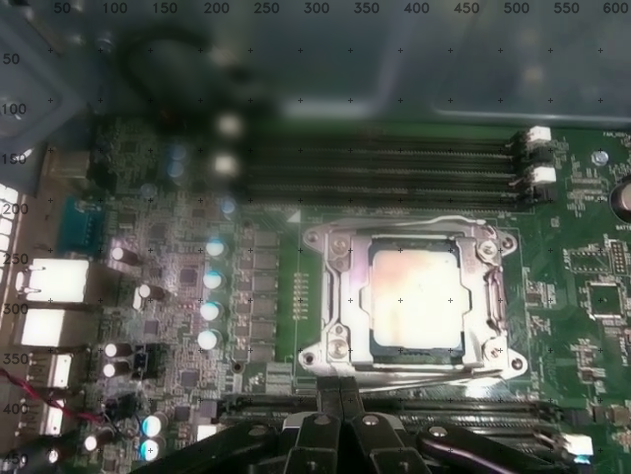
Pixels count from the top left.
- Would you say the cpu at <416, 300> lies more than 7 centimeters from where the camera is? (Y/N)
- Y
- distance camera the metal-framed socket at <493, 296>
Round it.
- 18 centimeters
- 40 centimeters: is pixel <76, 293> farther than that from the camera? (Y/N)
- N
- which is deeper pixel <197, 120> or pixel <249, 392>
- Pixel <197, 120>
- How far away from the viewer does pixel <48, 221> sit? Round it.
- 17 centimeters
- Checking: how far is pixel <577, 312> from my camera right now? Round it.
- 18 centimeters
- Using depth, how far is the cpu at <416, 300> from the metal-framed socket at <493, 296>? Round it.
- 4 centimeters
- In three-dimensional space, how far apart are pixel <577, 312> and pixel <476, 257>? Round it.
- 5 centimeters
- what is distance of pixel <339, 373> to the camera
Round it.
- 17 centimeters
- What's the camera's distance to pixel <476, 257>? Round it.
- 18 centimeters
